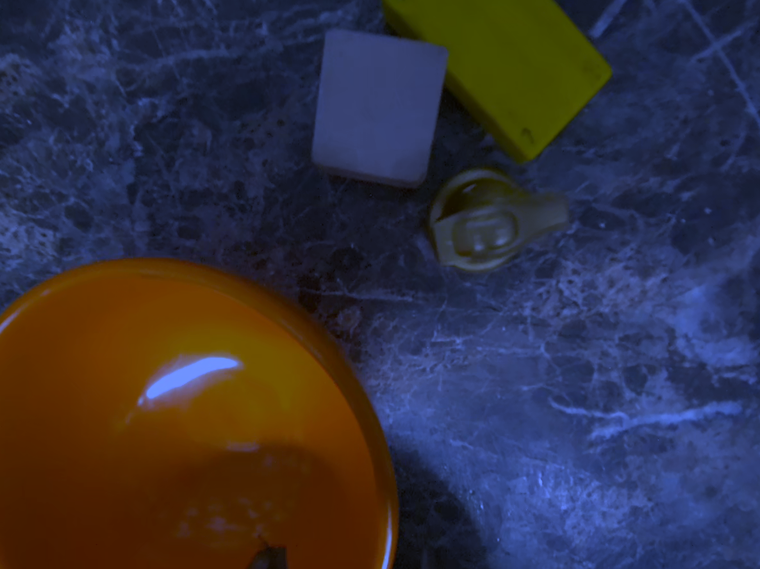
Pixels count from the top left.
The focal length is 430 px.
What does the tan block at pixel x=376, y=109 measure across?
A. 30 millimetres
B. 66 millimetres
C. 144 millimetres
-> A
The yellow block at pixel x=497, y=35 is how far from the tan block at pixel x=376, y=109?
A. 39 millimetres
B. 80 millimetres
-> A
